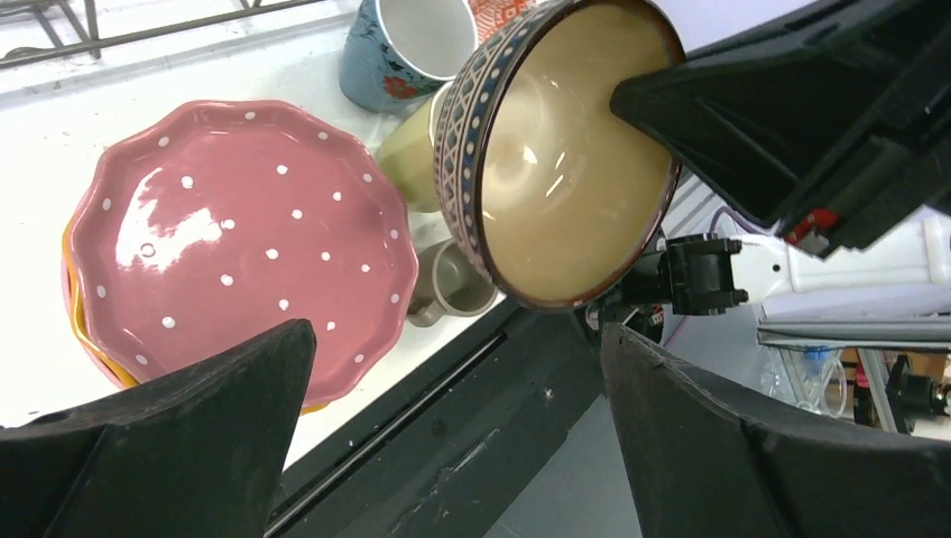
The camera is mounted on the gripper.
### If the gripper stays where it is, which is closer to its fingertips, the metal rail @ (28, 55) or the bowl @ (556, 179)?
The bowl

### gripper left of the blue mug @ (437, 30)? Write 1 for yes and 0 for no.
0

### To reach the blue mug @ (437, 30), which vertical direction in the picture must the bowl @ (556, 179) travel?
Up

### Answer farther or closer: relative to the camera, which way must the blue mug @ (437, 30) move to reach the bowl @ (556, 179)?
Closer

